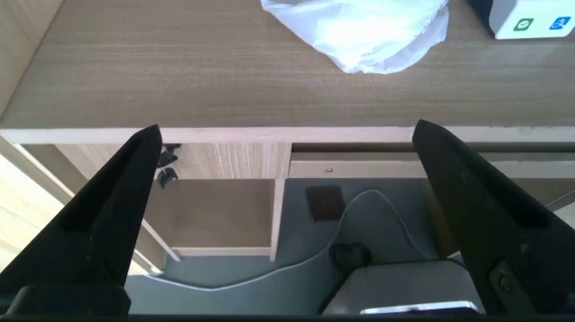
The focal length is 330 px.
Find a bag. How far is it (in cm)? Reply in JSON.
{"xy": [356, 12], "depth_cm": 34.5}
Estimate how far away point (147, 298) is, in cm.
92.2
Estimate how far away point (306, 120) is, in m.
0.357
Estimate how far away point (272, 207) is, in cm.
64.6
